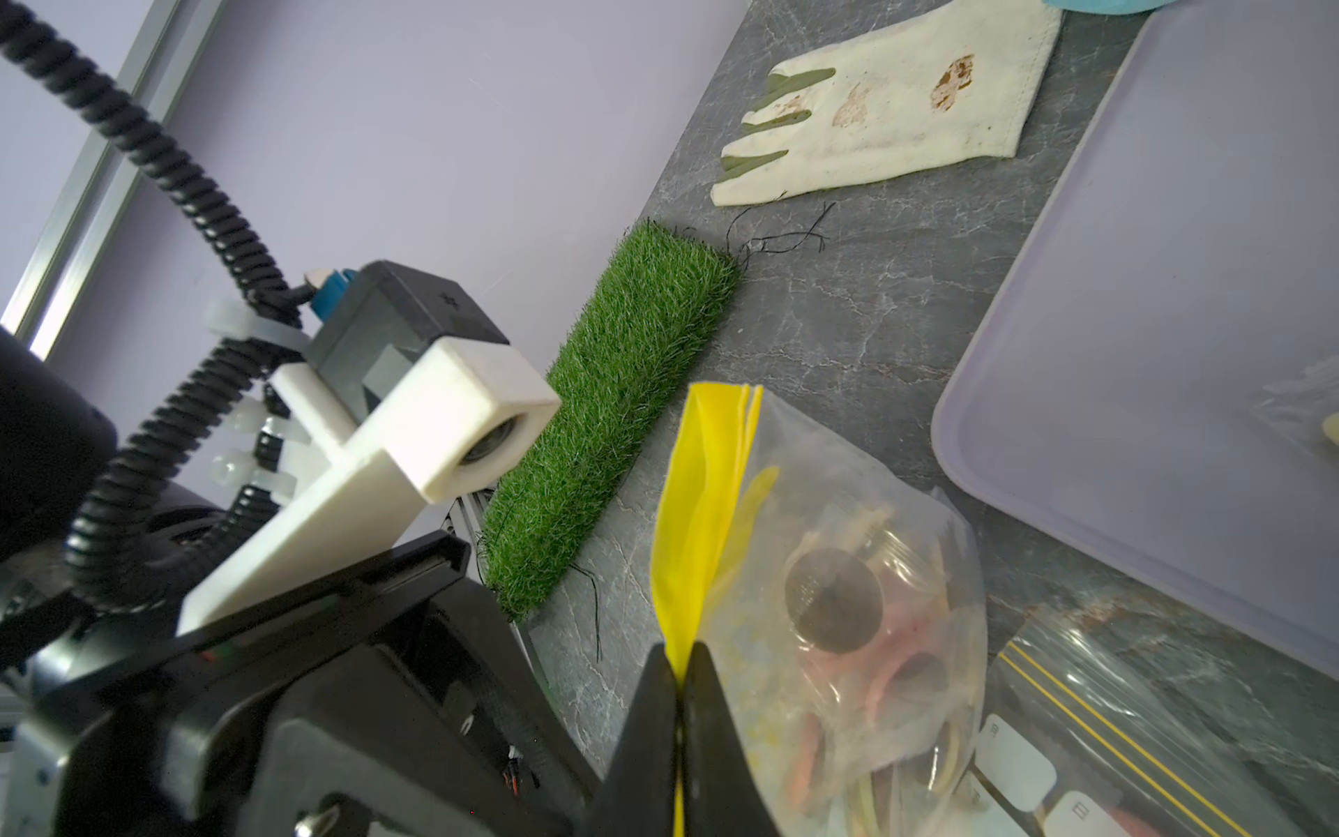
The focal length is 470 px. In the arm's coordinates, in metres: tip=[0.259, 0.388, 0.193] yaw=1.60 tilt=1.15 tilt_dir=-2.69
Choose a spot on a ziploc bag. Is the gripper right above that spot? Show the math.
Ziploc bag: at (1085, 765)
Where the gripper would land: (945, 688)
Offset right in the image ≈ 0.042 m
Offset up in the image ≈ -0.023 m
Image right, in the arm's axes = (cos(yaw), sin(yaw)) = (cos(1.60), sin(1.60)) = (-0.029, 1.000)
Image up, in the arm's axes = (-sin(yaw), cos(yaw)) = (-1.000, -0.029)
Move = offset right × image right + offset up × image up = 0.042 × (-0.029, 1.000) + (-0.023) × (-1.000, -0.029) = (0.022, 0.043) m
Target = tip + move = (0.259, 0.388) + (0.022, 0.043) = (0.281, 0.431) m
Length of the move = √(0.022² + 0.043²) = 0.048 m
Lined up (within 0.02 m)? 0.048 ≥ 0.02, so no
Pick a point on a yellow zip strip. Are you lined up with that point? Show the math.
Yellow zip strip: at (1113, 727)
Where the gripper would land: (945, 688)
Offset right in the image ≈ 0.054 m
Offset up in the image ≈ -0.012 m
Image right, in the arm's axes = (cos(yaw), sin(yaw)) = (cos(1.60), sin(1.60)) = (-0.029, 1.000)
Image up, in the arm's axes = (-sin(yaw), cos(yaw)) = (-1.000, -0.029)
Move = offset right × image right + offset up × image up = 0.054 × (-0.029, 1.000) + (-0.012) × (-1.000, -0.029) = (0.010, 0.054) m
Target = tip + move = (0.259, 0.388) + (0.010, 0.054) = (0.269, 0.442) m
Length of the move = √(0.010² + 0.054²) = 0.055 m
Lined up (within 0.02 m)? 0.055 ≥ 0.02, so no
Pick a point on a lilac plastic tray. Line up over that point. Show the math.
Lilac plastic tray: at (1169, 298)
Where the gripper would land: (945, 688)
Offset right in the image ≈ 0.125 m
Offset up in the image ≈ 0.135 m
Image right, in the arm's axes = (cos(yaw), sin(yaw)) = (cos(1.60), sin(1.60)) = (-0.029, 1.000)
Image up, in the arm's axes = (-sin(yaw), cos(yaw)) = (-1.000, -0.029)
Move = offset right × image right + offset up × image up = 0.125 × (-0.029, 1.000) + 0.135 × (-1.000, -0.029) = (-0.139, 0.121) m
Target = tip + move = (0.259, 0.388) + (-0.139, 0.121) = (0.120, 0.509) m
Length of the move = √((-0.139)² + 0.121²) = 0.184 m
Lined up already (within 0.02 m)? 0.184 ≥ 0.02, so no
